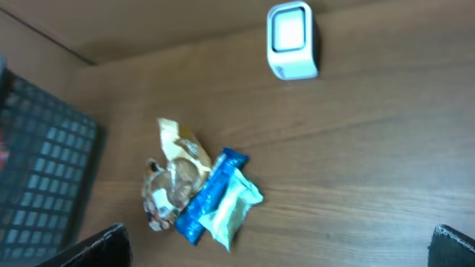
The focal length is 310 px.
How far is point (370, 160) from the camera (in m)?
0.498
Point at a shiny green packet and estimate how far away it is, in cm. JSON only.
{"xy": [222, 220], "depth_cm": 51.7}
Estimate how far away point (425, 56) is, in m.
0.526
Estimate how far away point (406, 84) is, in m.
0.521
